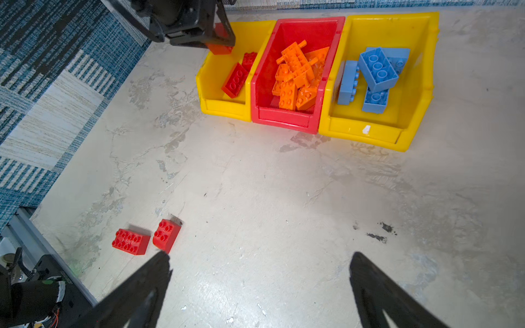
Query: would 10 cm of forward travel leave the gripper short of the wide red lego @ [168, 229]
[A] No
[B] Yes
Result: B
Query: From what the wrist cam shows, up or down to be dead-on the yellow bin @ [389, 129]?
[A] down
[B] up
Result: B
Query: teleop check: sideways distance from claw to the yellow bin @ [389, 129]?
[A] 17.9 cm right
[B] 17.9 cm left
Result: A
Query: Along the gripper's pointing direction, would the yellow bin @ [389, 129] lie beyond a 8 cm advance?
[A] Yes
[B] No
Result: A
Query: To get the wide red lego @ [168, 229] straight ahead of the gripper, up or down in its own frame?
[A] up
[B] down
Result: B
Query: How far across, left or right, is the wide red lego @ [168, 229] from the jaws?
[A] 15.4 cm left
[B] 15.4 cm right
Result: A
